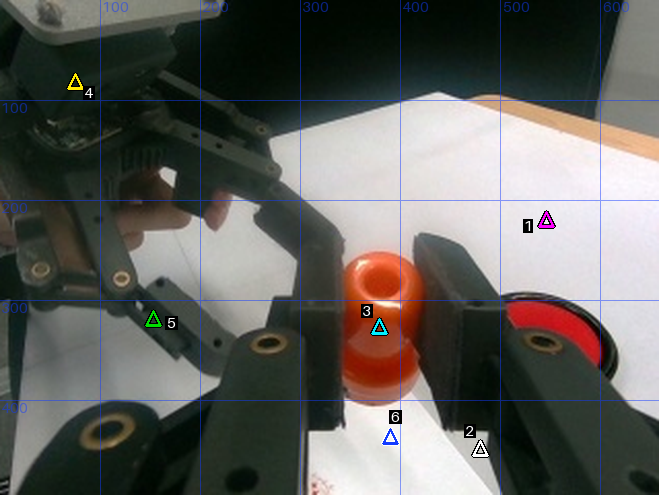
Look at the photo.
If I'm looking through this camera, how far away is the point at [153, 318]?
14.6 cm
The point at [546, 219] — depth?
32.6 cm
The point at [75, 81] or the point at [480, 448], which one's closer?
the point at [75, 81]
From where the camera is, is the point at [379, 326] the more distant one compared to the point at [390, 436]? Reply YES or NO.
NO
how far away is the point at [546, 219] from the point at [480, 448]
19.8 cm
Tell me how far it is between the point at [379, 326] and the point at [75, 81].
12.2 cm
